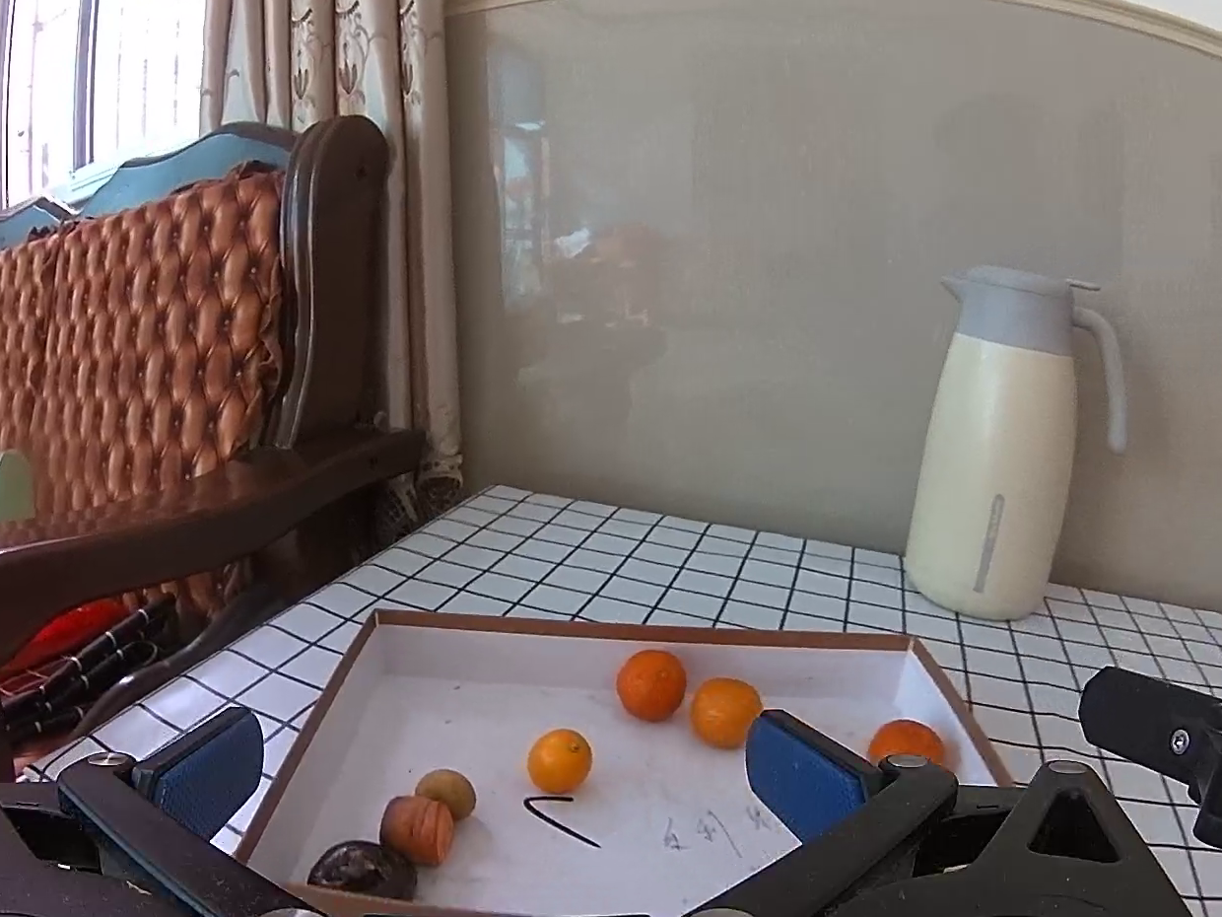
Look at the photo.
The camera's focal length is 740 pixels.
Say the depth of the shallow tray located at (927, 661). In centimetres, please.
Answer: 37.5 centimetres
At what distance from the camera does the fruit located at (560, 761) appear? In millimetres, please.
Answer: 341 millimetres
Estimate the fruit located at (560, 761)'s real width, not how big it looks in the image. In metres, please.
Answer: 0.032 metres
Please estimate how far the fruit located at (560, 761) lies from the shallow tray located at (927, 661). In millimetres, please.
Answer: 224 millimetres
